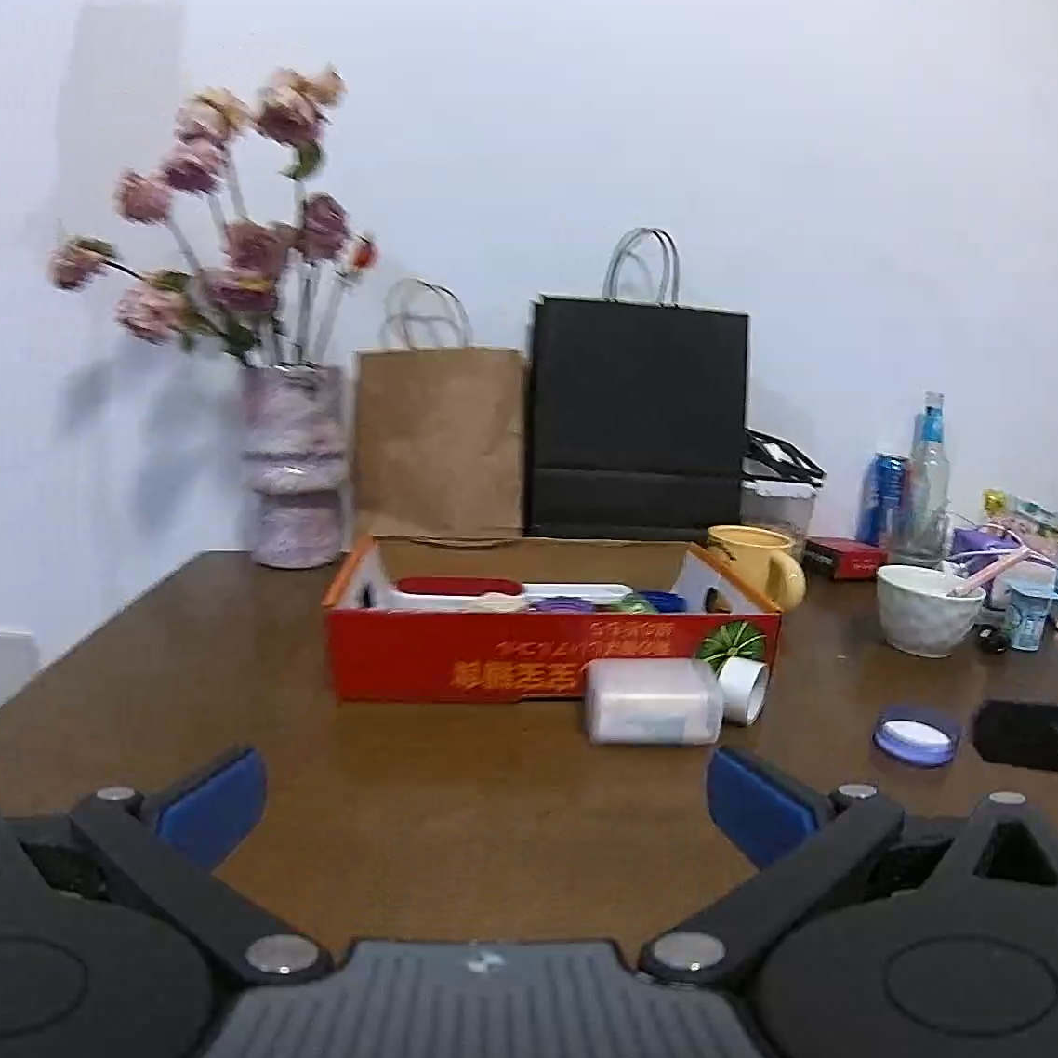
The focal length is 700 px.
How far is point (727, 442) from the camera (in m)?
0.764
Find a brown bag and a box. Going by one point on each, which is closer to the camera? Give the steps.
Brown bag: at (437, 453), depth ≈ 80.9 cm
Box: at (386, 654), depth ≈ 46.8 cm
Compare the depths: 46.8 < 80.9
Answer: box
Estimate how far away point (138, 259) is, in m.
0.788
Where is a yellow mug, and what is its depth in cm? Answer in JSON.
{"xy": [758, 553], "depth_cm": 66.9}
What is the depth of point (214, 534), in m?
0.902
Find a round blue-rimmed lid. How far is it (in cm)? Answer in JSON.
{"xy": [912, 733], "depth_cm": 41.5}
